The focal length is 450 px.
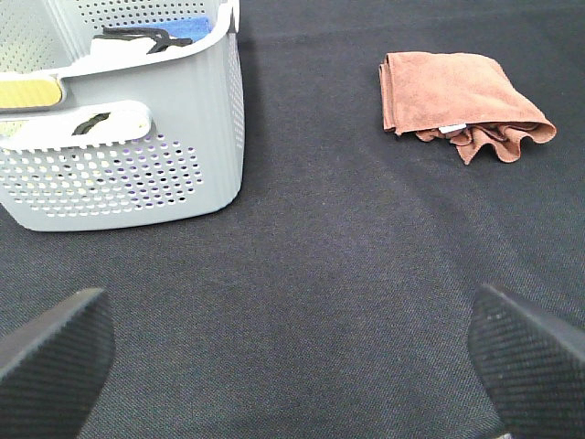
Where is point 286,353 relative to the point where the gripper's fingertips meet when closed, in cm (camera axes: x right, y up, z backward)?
(-0.3, -9.1, -24.0)

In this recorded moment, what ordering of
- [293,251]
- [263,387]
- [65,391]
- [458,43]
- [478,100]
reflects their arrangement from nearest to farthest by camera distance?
[65,391] → [263,387] → [293,251] → [478,100] → [458,43]

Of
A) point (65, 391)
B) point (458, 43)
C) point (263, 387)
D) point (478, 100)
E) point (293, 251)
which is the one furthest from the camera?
point (458, 43)

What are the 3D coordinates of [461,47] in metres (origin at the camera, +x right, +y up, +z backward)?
(0.237, 0.212, -0.634)

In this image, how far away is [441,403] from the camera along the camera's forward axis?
1.093ft

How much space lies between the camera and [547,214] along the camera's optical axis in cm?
44.0

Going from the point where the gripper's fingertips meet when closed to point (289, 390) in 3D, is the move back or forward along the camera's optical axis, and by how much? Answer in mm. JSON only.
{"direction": "forward", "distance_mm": 223}

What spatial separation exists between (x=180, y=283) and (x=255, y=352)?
95 millimetres

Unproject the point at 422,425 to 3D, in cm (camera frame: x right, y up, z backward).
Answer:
(9.4, -16.1, -32.4)

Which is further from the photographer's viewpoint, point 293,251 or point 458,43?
point 458,43

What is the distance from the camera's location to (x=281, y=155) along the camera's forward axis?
0.51m

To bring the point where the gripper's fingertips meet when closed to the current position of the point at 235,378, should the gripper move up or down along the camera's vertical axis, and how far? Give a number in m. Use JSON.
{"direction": "down", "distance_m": 0.106}

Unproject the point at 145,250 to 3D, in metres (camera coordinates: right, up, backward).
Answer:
(-0.138, -0.048, -0.431)

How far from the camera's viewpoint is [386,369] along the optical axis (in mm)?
349

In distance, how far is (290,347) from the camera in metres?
0.36

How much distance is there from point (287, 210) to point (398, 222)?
0.11 metres

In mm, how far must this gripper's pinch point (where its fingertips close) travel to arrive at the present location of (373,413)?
250

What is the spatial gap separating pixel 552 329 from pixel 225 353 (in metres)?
0.30

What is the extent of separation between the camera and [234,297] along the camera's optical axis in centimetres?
39.4

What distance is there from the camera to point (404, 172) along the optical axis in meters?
0.48

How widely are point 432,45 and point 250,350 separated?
496mm

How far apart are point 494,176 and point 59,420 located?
46.8cm

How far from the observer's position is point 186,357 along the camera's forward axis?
36.3cm

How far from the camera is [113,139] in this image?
34.7 centimetres

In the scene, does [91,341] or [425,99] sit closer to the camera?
[91,341]

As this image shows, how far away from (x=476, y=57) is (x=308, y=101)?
20.4 cm

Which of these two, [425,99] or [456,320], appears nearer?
[456,320]
